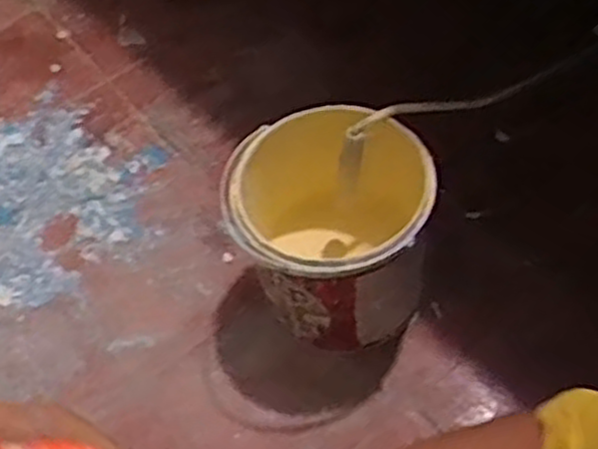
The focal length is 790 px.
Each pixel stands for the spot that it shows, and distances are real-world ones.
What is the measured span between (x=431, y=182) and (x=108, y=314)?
0.386m

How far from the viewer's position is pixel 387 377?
2.584 ft

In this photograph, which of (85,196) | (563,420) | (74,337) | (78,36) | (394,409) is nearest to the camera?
(563,420)

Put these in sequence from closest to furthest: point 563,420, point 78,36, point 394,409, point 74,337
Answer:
point 563,420, point 394,409, point 74,337, point 78,36

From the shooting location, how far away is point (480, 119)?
94.2 centimetres

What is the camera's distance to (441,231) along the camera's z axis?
911 millimetres

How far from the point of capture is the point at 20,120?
1.024 meters

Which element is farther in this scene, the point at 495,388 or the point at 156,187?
the point at 156,187

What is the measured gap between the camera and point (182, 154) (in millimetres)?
968

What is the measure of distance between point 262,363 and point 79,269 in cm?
24.2

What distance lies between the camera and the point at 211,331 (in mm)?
832

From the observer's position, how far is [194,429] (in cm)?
78.8

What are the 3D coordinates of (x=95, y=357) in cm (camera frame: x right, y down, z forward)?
(-21.3, 13.9, 84.5)

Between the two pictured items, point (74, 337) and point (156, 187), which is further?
point (156, 187)

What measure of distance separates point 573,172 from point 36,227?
2.174 feet

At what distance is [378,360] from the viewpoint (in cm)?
81.8

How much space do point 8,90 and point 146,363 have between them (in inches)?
17.72

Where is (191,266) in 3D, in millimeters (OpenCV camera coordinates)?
(-118, 46, 884)

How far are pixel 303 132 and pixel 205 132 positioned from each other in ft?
0.741

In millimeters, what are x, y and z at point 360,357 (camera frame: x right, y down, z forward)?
(63, 137, 817)

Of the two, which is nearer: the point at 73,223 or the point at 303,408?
the point at 303,408

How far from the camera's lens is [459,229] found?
91.1 cm

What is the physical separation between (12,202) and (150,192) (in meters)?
0.161
